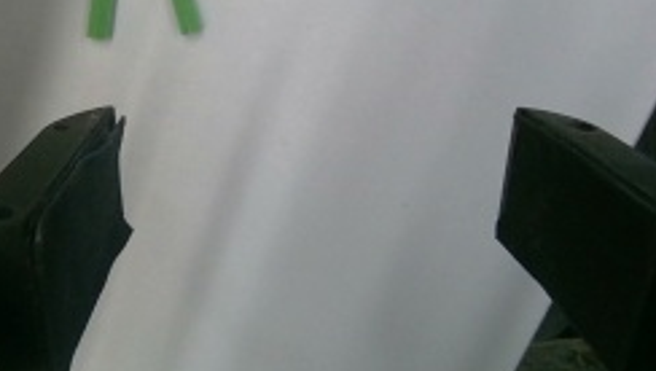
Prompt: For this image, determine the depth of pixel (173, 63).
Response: Approx. 19.7 centimeters.

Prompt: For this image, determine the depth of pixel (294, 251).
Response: Approx. 22.5 centimeters.

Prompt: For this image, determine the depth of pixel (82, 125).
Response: Approx. 9.2 centimeters.

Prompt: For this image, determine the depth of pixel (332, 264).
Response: Approx. 22.9 centimeters.

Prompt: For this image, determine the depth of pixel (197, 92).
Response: Approx. 20.1 centimeters.

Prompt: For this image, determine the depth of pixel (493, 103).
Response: Approx. 21.5 centimeters.

